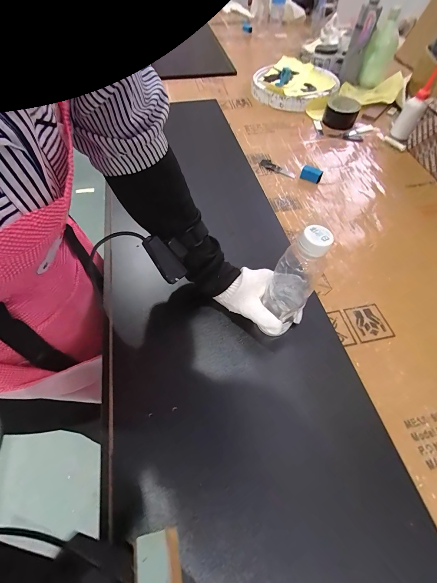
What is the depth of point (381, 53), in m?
0.755
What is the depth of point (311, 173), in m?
0.627
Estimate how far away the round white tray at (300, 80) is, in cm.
85.8
